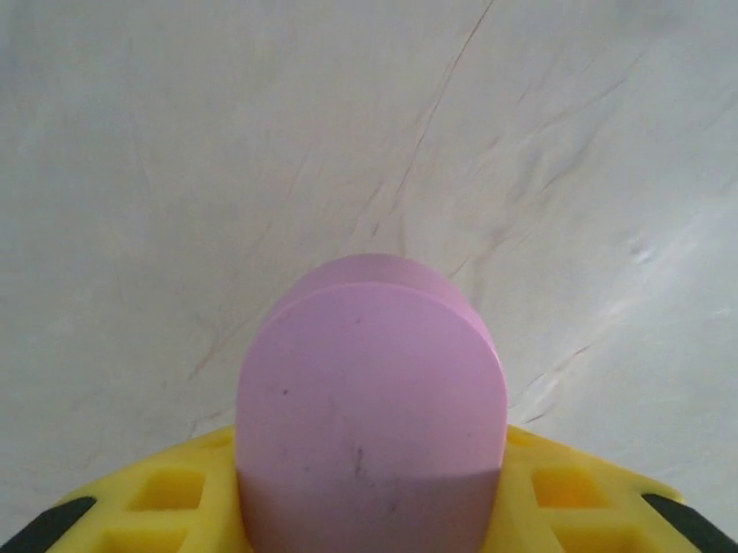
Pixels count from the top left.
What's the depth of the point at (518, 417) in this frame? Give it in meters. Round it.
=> 0.16 meters
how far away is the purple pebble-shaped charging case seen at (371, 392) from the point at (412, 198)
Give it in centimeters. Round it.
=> 10 centimeters
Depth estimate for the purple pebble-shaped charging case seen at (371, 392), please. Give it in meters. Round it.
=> 0.06 meters
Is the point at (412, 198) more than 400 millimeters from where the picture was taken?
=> no
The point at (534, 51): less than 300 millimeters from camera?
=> yes
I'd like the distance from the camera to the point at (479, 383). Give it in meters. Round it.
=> 0.06 meters
